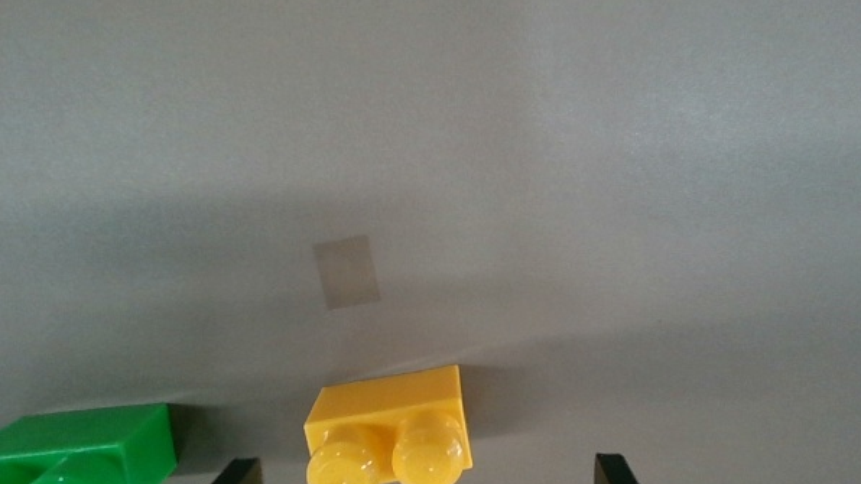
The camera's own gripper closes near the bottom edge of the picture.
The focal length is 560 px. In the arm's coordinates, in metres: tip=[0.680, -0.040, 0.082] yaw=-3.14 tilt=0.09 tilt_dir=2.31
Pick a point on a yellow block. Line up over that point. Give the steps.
Yellow block: pixel (377, 432)
Going straight down, the gripper lands at: (431, 359)
Offset right in the picture ≈ -0.023 m
Offset up in the picture ≈ -0.018 m
Picture right, in the arm's axes = (cos(yaw), sin(yaw)) = (cos(-3.14), sin(-3.14)) = (-1.000, -0.002)
Picture up, in the arm's axes = (-sin(yaw), cos(yaw)) = (0.002, -1.000)
Move = offset right × picture right + offset up × picture up = -0.023 × (-1.000, -0.002) + (-0.018) × (0.002, -1.000) = (0.023, 0.018) m
Target = tip + move = (0.680, -0.040) + (0.023, 0.018) = (0.703, -0.022) m
Distance to move = √(0.023² + 0.018²) = 0.029 m
Lined up before the move (within 0.02 m)? 0.029 ≥ 0.02, so no
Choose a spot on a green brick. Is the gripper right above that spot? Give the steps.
Green brick: pixel (78, 468)
Going straight down, the gripper lands at: (431, 359)
Offset right in the picture ≈ -0.135 m
Offset up in the picture ≈ -0.024 m
Picture right, in the arm's axes = (cos(yaw), sin(yaw)) = (cos(-3.14), sin(-3.14)) = (-1.000, -0.002)
Picture up, in the arm's axes = (-sin(yaw), cos(yaw)) = (0.002, -1.000)
Move = offset right × picture right + offset up × picture up = -0.135 × (-1.000, -0.002) + (-0.024) × (0.002, -1.000) = (0.135, 0.024) m
Target = tip + move = (0.680, -0.040) + (0.135, 0.024) = (0.815, -0.016) m
Distance to move = √(0.135² + 0.024²) = 0.137 m
Lined up (within 0.02 m)? 0.137 ≥ 0.02, so no
